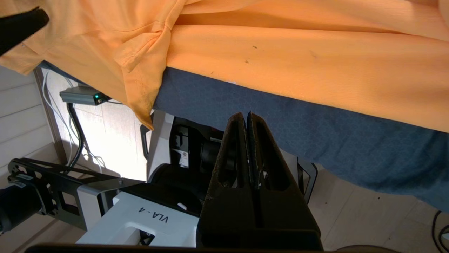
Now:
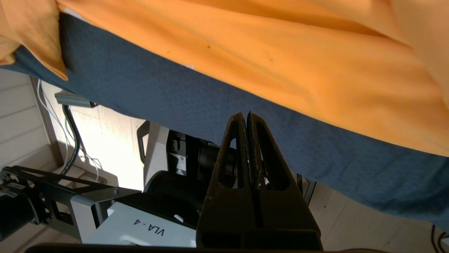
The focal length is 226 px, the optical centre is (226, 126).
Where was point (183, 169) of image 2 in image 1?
[185, 164]
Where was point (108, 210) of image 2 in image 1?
[114, 199]
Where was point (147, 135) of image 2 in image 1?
[150, 132]
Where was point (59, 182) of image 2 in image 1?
[65, 173]
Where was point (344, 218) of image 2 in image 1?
[345, 214]
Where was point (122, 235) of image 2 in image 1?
[127, 222]
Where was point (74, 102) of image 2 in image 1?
[78, 100]
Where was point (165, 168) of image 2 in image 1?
[168, 162]
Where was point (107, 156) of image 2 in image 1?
[110, 154]
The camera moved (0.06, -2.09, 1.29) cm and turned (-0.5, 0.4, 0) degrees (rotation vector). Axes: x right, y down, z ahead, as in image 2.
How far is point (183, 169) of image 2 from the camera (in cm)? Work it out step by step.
In image 1: (185, 164)
Lens distortion: small
With the camera's turn undone = (185, 164) rotated by (0.5, -0.4, 0) degrees = (183, 162)
Parallax in y = 162 - 169 = -7 px, too small to triangulate
Depth ≈ 78.4 cm
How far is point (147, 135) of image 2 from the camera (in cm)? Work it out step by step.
In image 1: (150, 132)
Lens distortion: small
With the camera's turn undone = (150, 132) rotated by (0.5, -0.4, 0) degrees = (148, 130)
Parallax in y = 130 - 135 = -5 px, too small to triangulate
Depth ≈ 76.0 cm
